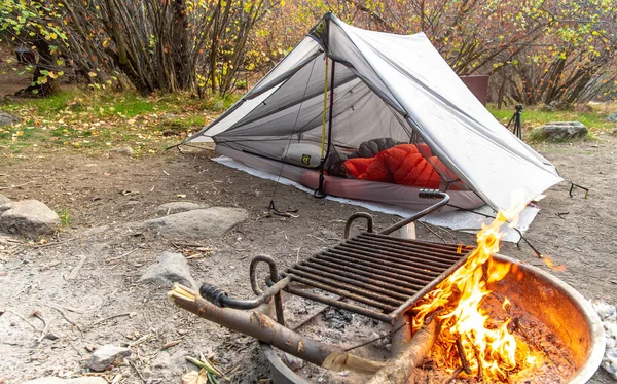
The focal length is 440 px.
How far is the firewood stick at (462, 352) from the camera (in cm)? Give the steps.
Opposite edges: (458, 336), (467, 373)
Real size ≈ 14.6 cm
Size in the image = √((467 − 458)² + (373 − 336)²) = 38 px
Distance from the camera = focal length × real size ÷ size in the image = 440 × 14.6 ÷ 38 = 169.1 cm
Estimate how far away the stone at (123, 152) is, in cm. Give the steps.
Opposite edges: (109, 149), (134, 154)
Real size ≈ 31.2 cm
Size in the image = √((134 − 109)² + (154 − 149)²) = 25 px
Distance from the camera = focal length × real size ÷ size in the image = 440 × 31.2 ÷ 25 = 549.1 cm
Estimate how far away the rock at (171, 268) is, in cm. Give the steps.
Opposite edges: (138, 280), (197, 285)
Real size ≈ 34.8 cm
Size in the image = √((197 − 138)² + (285 − 280)²) = 59 px
Distance from the camera = focal length × real size ÷ size in the image = 440 × 34.8 ÷ 59 = 259.5 cm
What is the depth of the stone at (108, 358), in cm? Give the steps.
Opposite edges: (89, 369), (126, 347)
Real size ≈ 18.7 cm
Size in the image = √((126 − 89)² + (369 − 347)²) = 43 px
Distance from the camera = focal length × real size ÷ size in the image = 440 × 18.7 ÷ 43 = 191.3 cm
